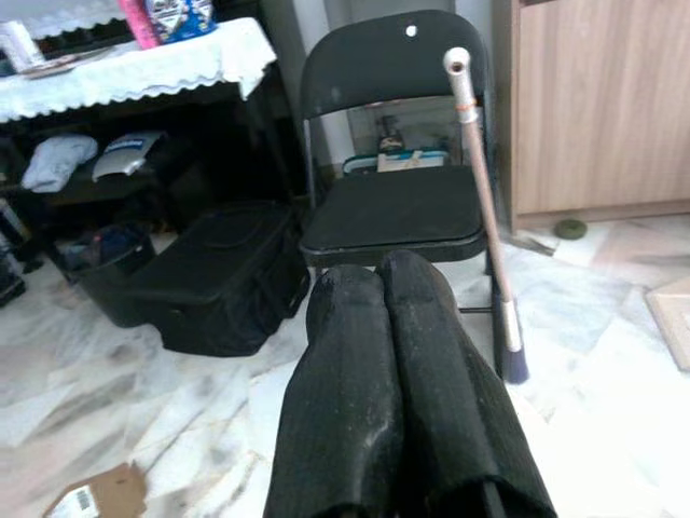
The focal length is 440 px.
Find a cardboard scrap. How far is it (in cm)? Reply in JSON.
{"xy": [97, 496], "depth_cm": 96.6}
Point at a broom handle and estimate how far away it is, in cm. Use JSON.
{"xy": [487, 206], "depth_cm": 76.0}
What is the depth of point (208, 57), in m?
1.18
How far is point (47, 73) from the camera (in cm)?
130.3
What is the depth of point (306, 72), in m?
1.01
